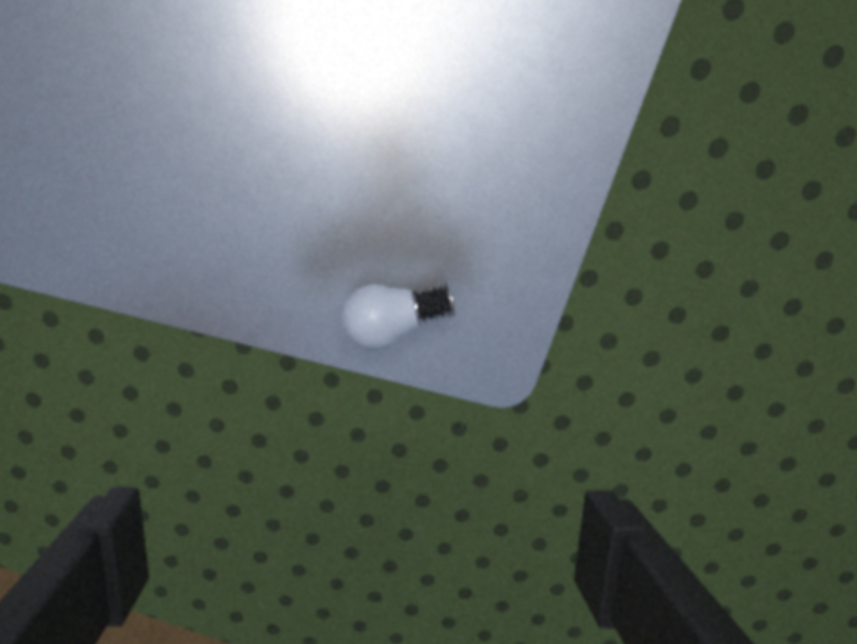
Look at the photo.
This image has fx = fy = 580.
distance, fingertips to the bulb = 13.4 centimetres.
gap fingertips pixel (x=151, y=322) = 19.7 centimetres.
lateral gap from the gripper to pixel (x=214, y=583) = Left by 8.8 centimetres.
jaw tips to pixel (x=214, y=583) forward along the gripper's pointing direction = 17.3 centimetres.
